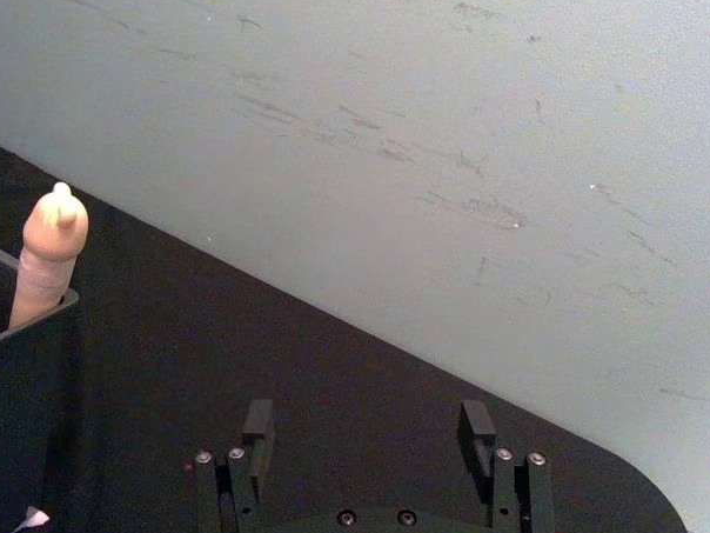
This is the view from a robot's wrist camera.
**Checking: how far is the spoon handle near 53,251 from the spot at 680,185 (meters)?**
approx 0.393 meters

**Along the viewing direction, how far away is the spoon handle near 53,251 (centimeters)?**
About 13.9 centimeters from the camera.

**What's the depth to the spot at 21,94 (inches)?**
I'd say 18.7 inches.

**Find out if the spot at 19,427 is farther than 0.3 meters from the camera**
No.

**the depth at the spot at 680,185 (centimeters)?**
That's 34.3 centimeters.

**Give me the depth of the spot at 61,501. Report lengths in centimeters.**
About 23.0 centimeters.

